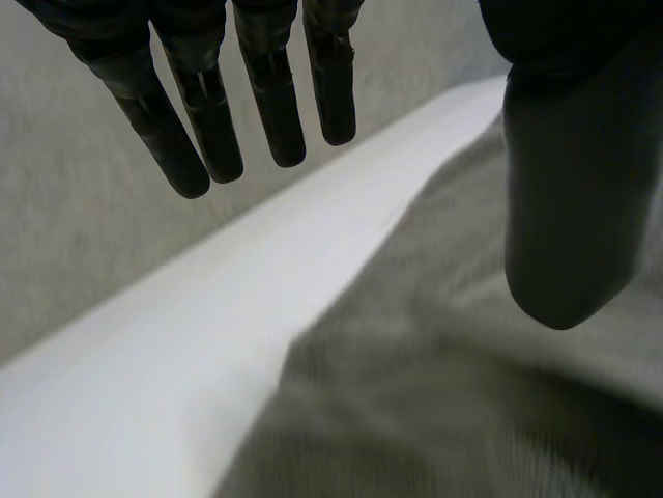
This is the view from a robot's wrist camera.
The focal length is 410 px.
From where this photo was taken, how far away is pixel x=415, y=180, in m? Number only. 0.556
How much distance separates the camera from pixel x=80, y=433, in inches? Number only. 14.3
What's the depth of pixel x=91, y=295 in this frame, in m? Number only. 0.621
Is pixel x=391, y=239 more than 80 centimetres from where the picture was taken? No
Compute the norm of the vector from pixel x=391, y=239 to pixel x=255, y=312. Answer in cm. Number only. 16.5
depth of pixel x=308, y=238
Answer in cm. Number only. 53.5
